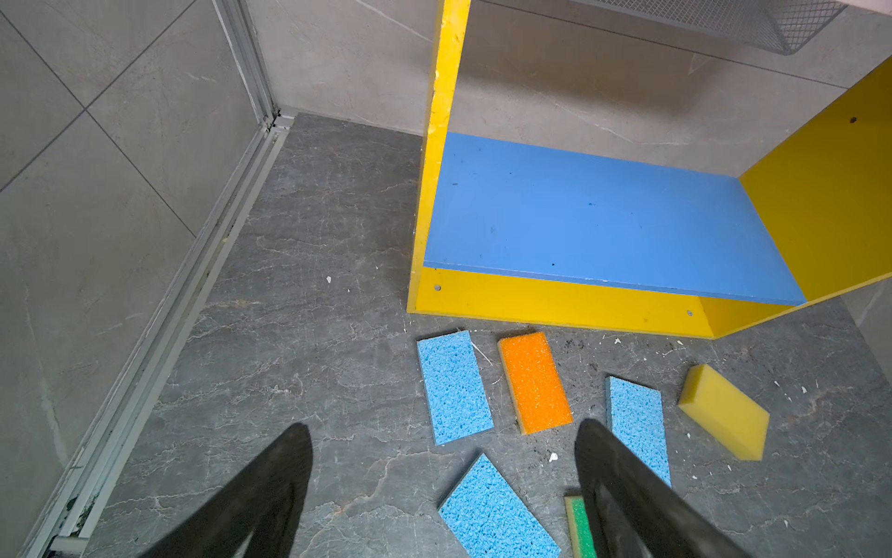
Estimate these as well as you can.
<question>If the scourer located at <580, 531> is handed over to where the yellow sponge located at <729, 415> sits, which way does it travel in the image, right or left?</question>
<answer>right</answer>
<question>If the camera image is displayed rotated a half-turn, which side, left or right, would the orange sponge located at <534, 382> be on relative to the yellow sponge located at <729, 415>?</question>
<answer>right</answer>
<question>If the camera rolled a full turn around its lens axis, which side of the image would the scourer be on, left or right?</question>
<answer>right</answer>
